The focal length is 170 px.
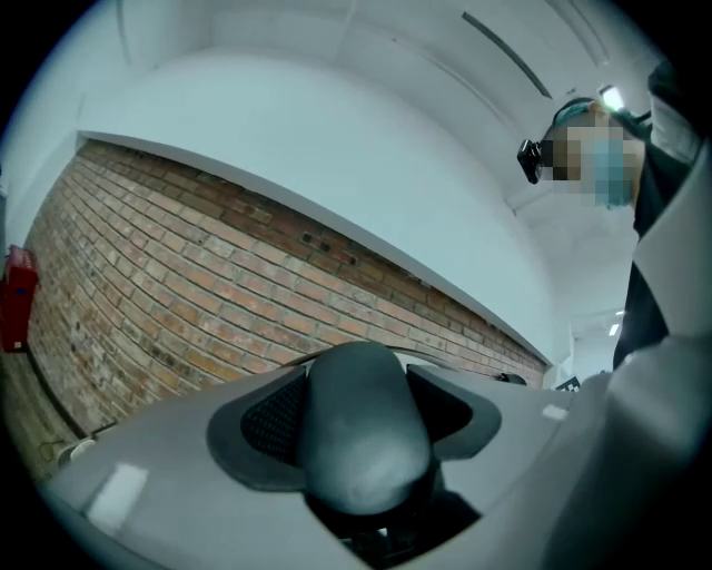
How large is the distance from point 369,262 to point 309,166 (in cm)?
41.8

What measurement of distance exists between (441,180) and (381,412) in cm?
101.4

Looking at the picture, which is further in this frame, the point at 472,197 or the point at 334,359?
the point at 472,197

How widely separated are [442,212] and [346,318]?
0.644 metres

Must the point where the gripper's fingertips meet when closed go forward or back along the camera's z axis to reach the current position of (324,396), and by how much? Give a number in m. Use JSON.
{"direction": "back", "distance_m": 0.023}

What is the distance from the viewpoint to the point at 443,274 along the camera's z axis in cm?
61.6

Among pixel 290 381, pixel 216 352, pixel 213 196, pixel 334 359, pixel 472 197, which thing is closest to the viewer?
pixel 290 381

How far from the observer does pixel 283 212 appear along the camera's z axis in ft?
1.901

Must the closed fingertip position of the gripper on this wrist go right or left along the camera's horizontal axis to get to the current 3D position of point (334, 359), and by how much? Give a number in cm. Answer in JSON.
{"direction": "left", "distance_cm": 2.2}

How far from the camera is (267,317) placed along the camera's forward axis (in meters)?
0.494

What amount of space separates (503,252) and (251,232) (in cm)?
139.8

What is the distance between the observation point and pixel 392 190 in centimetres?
60.1

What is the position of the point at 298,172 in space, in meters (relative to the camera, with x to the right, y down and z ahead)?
(-0.185, -0.372, 0.474)

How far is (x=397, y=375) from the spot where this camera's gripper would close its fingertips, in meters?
0.023

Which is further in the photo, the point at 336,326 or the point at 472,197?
the point at 472,197

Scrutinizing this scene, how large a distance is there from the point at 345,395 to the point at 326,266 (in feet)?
1.779

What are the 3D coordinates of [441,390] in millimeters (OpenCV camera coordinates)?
(44, 54, 73)

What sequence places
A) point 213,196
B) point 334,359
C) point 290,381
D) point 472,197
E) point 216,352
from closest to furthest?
point 290,381, point 334,359, point 216,352, point 213,196, point 472,197

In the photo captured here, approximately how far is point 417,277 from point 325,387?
729 millimetres

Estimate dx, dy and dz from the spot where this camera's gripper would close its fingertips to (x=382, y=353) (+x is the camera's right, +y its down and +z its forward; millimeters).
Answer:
(11, -6, 1)

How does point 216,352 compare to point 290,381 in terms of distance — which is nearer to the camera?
point 290,381

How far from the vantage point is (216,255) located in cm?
46.6

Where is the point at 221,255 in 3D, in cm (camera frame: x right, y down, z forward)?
(-44.7, -10.0, 47.3)

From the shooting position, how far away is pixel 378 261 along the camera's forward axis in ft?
2.254

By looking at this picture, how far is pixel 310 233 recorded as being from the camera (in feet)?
1.982

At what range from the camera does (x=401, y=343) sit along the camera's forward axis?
649 mm

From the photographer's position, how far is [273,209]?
567mm
